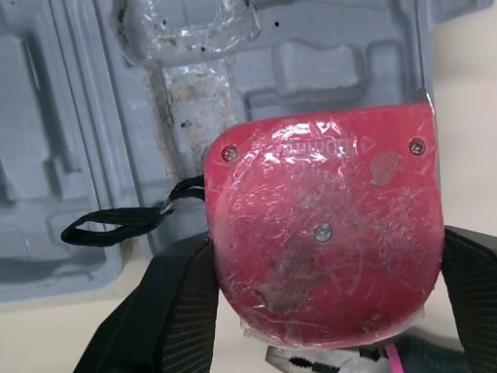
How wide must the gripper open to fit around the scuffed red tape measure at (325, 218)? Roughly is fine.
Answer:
5 cm.
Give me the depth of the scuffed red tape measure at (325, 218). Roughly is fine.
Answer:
9 cm.
